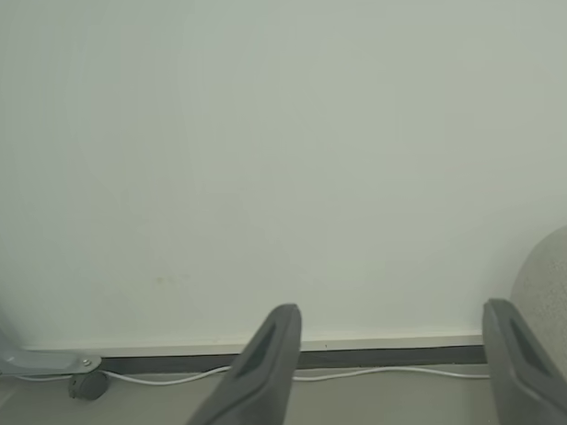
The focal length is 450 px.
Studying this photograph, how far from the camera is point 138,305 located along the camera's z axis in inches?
34.64

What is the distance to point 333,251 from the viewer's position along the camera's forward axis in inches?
28.24

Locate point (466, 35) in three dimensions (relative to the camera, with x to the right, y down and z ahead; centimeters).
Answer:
(21.4, -21.1, 53.4)

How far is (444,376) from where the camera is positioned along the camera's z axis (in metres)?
0.72

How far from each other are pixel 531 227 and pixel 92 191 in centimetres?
67.1

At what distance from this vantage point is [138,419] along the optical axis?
82.9cm

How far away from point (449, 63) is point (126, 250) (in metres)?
0.59

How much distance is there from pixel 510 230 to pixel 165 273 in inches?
22.56

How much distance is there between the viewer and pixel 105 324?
3.037 feet

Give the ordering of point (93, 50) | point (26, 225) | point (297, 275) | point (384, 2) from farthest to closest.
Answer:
point (26, 225), point (297, 275), point (93, 50), point (384, 2)

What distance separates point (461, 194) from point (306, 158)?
0.735ft

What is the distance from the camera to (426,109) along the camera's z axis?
0.58 m

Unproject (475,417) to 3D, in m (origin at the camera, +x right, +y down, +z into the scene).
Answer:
(0.290, 0.316, 0.630)

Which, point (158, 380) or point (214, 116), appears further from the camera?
point (158, 380)

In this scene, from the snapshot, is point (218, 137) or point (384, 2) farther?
point (218, 137)

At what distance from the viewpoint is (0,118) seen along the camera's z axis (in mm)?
770

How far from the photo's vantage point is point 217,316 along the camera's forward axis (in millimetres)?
845

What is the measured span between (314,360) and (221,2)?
57.4 centimetres

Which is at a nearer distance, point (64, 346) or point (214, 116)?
point (214, 116)

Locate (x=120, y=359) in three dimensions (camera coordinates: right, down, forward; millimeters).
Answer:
(-316, 289, 942)

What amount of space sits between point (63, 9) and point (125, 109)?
131 millimetres

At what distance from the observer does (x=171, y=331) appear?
893 millimetres

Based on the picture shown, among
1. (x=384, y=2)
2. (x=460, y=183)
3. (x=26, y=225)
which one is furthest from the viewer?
(x=26, y=225)
